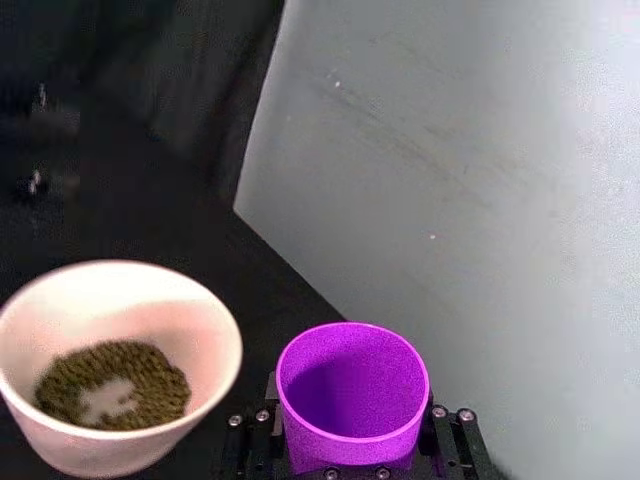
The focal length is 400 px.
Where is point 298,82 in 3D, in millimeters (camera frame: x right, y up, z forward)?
(-44, 336, 834)

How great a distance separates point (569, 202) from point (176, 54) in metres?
0.75

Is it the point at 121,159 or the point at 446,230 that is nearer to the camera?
the point at 121,159

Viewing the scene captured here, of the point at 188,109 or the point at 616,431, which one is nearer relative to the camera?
the point at 616,431

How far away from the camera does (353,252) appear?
80.2 cm

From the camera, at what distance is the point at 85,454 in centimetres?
19.2

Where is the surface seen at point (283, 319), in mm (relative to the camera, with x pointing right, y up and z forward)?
(-38, -83, 417)

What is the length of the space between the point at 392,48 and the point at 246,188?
469mm

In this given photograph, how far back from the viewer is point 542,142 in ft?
1.88

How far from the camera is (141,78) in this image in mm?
789

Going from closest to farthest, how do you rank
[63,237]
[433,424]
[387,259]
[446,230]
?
1. [433,424]
2. [63,237]
3. [446,230]
4. [387,259]

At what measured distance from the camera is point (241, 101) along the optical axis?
801 mm

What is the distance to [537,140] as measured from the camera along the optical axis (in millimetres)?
576

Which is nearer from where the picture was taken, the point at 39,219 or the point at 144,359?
the point at 144,359

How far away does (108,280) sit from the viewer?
0.27 m

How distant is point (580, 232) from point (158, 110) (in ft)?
2.67

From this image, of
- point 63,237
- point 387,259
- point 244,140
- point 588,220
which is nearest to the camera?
point 63,237

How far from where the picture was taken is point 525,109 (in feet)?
1.90

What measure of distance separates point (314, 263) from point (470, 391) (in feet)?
1.30

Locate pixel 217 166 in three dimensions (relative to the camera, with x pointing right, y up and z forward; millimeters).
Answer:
(-220, 161, 852)

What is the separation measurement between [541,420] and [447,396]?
0.501ft

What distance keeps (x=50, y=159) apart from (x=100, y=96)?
0.28 metres

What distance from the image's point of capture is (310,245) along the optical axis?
87.0 centimetres
